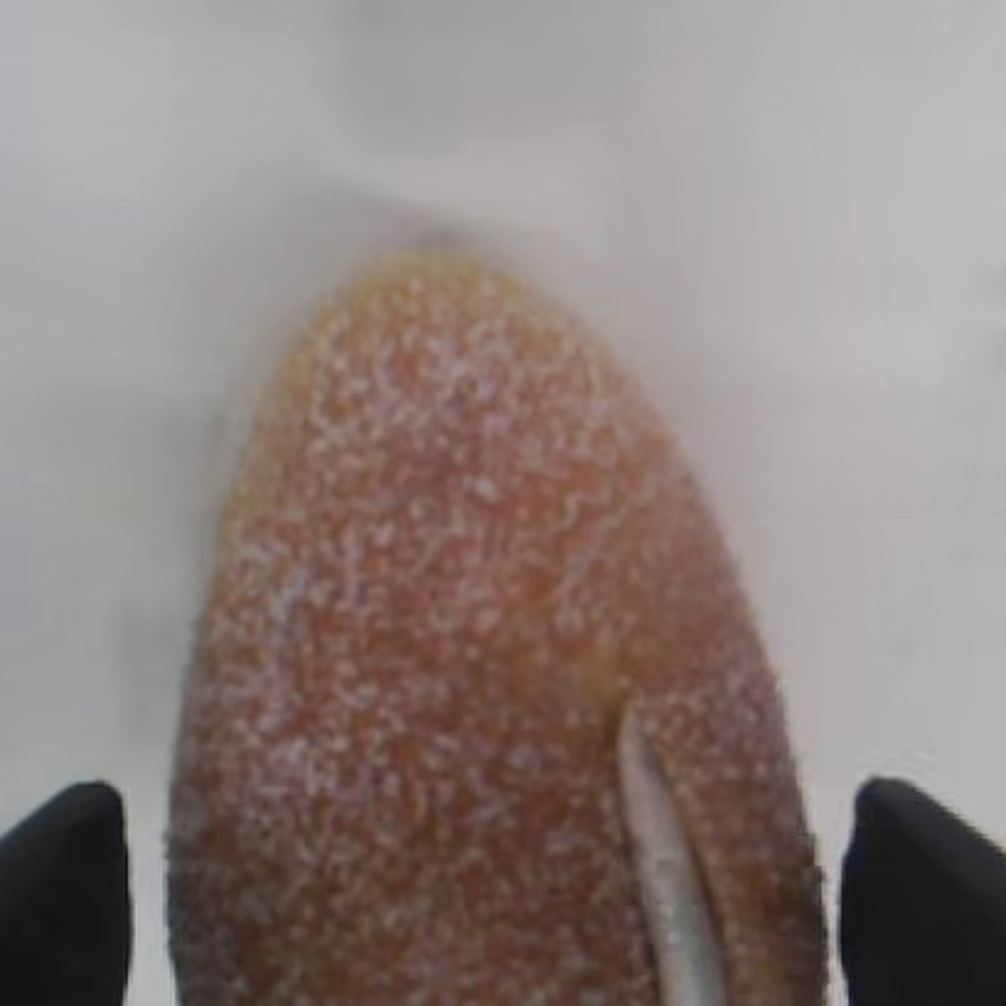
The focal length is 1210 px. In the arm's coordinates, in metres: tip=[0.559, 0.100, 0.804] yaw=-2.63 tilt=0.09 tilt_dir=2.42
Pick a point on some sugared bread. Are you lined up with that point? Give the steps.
Sugared bread: at (466, 739)
Spot straight below the gripper: (486, 870)
Error right in the image: about -0.003 m
Error up in the image: about 0.026 m
Image right, in the arm's axes = (cos(yaw), sin(yaw)) = (cos(-2.63), sin(-2.63)) = (-0.872, -0.490)
Image up, in the arm's axes = (-sin(yaw), cos(yaw)) = (0.490, -0.872)
Move = error right * image right + error up * image up = -0.003 * (-0.872, -0.490) + 0.026 * (0.490, -0.872) = (0.015, -0.021) m
Target = tip + move = (0.559, 0.100) + (0.015, -0.021) = (0.574, 0.079) m
Length of the move = sqrt(0.015^2 + (-0.021)^2) = 0.026 m
Lined up (within 0.02 m)? 0.026 >= 0.02, so no
